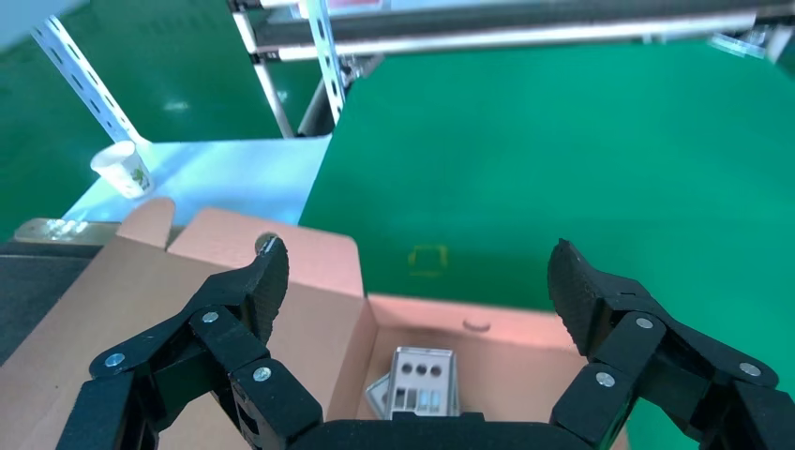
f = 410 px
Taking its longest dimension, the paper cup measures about 9.3 centimeters.
